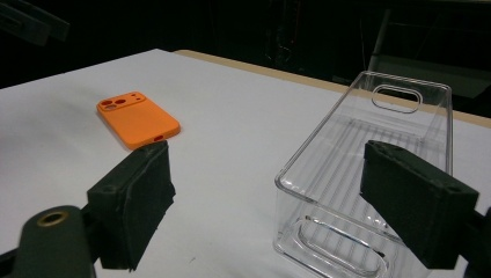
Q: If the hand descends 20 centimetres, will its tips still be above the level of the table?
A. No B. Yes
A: A
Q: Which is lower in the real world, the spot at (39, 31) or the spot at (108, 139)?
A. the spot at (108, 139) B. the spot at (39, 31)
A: A
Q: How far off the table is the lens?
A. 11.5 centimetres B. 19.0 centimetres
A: B
